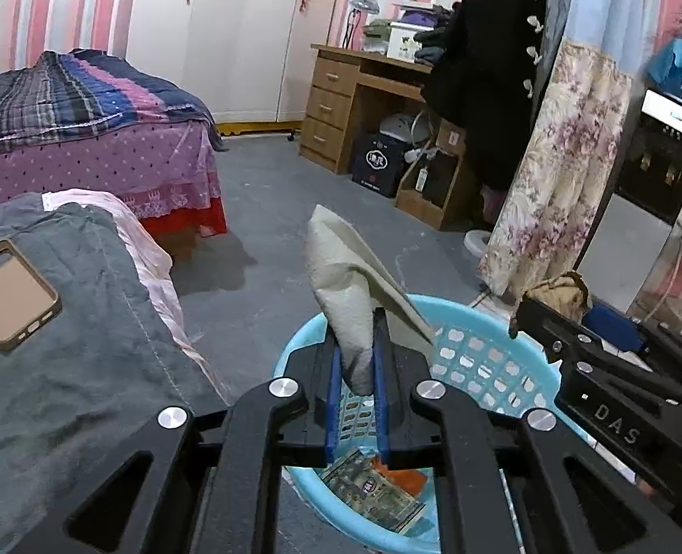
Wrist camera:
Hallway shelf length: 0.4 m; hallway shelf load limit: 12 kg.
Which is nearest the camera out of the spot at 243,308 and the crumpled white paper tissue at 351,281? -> the crumpled white paper tissue at 351,281
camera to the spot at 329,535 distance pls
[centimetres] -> 15.5 centimetres
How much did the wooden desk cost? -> I can't tell from the photo.
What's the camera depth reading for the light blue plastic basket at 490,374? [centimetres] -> 32.6 centimetres
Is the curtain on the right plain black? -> No, the curtain on the right has a floral pattern on a pale background.
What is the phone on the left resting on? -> A dark grey cloth.
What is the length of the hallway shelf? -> The hallway shelf is 0.4 m long.
